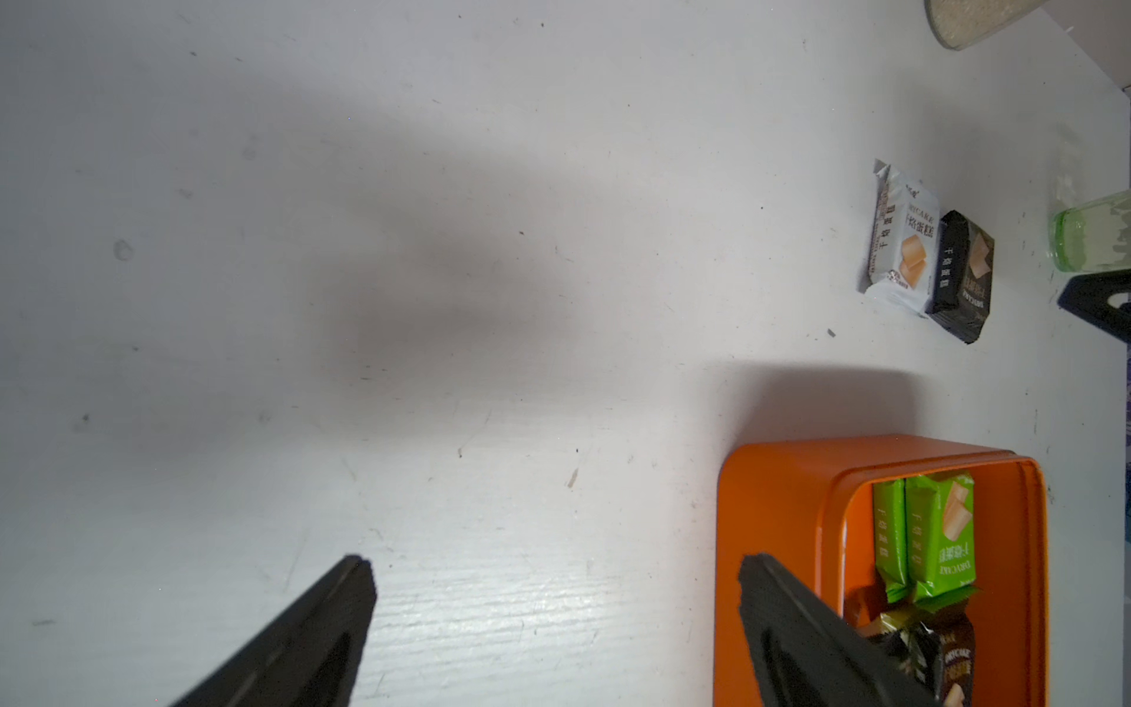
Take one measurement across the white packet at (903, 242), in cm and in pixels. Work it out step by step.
True span: about 7.8 cm
Endpoints: (899, 303), (908, 178)
Span in the image = sqrt((908 - 899)^2 + (303 - 178)^2) = 125 px
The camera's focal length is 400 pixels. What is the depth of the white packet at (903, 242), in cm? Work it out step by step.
Distance from the camera = focal length * true span / span in the image = 400 * 7.8 / 125 = 25.0 cm
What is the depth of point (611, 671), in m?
0.18
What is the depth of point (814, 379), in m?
0.24
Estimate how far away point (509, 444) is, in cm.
16.4
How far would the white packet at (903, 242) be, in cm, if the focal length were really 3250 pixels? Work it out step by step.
Distance from the camera = focal length * true span / span in the image = 3250 * 7.8 / 125 = 202.8 cm
